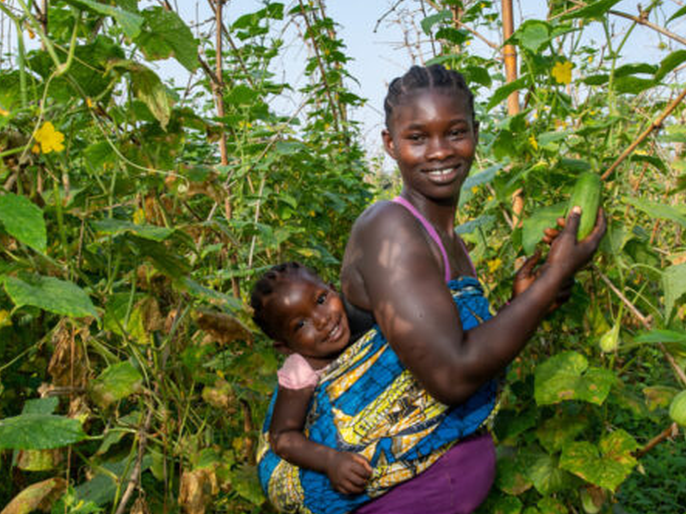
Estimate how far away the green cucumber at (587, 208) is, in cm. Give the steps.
Edges: (592, 171), (578, 239)
True span ≈ 14.0 cm
Span in the image = √((592 - 578)² + (239 - 171)²) = 69 px
Focal length ≈ 630 px
Depth = focal length · true span / span in the image = 630 · 14.0 / 69 = 127.8 cm
